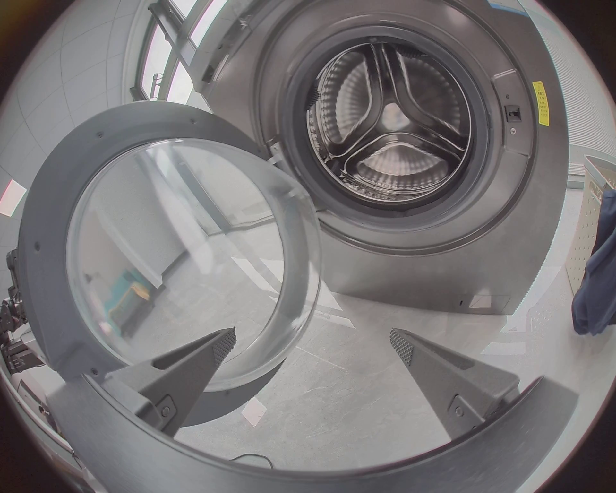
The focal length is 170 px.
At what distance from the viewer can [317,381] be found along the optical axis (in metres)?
0.403

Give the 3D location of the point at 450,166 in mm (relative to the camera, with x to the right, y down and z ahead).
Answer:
(407, -228, 357)

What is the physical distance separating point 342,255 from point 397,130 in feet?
1.276

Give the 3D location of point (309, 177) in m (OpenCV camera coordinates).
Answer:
(0.003, -0.137, 0.315)

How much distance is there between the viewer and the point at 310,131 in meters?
0.312

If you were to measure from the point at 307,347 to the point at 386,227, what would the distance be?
0.457 m

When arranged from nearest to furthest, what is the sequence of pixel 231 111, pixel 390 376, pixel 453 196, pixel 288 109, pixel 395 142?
pixel 453 196 < pixel 288 109 < pixel 231 111 < pixel 390 376 < pixel 395 142

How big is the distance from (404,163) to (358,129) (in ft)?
0.579

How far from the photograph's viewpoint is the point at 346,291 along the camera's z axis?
0.563 m

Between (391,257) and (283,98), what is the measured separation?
0.369 metres

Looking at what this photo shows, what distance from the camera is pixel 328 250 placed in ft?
1.463

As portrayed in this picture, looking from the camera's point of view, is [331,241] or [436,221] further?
[331,241]

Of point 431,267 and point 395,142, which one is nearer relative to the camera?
point 431,267

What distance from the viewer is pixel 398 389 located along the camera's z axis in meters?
0.294

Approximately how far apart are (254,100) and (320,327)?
64.9cm

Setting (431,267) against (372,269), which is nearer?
(431,267)

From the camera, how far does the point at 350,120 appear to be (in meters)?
0.429

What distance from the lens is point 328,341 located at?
0.492 m

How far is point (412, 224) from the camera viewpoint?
0.265 metres

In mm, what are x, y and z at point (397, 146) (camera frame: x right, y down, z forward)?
(264, -295, 411)

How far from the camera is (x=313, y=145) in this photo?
329mm

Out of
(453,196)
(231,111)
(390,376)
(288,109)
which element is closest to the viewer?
(453,196)

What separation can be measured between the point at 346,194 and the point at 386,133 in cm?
25.5
